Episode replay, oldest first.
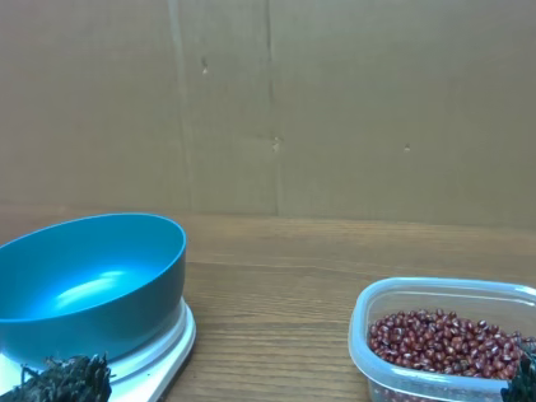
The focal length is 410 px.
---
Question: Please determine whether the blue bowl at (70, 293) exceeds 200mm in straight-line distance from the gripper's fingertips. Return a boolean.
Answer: true

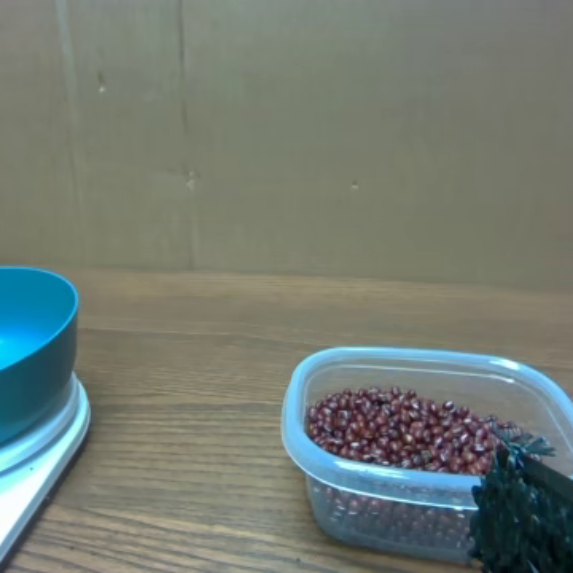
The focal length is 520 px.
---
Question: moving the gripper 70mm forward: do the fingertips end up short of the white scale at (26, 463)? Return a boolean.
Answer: true

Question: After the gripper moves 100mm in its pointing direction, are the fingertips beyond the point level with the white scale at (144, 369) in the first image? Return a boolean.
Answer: false

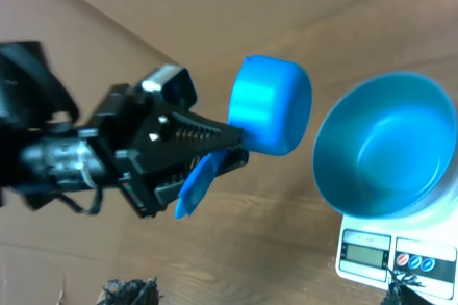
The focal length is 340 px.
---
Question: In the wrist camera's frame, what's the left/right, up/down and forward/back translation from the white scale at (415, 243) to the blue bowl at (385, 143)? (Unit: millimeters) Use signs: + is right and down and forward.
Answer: [-19, -117, 45]

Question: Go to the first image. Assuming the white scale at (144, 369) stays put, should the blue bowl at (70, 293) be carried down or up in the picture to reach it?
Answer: down

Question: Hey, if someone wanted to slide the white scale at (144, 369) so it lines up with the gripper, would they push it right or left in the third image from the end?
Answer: right

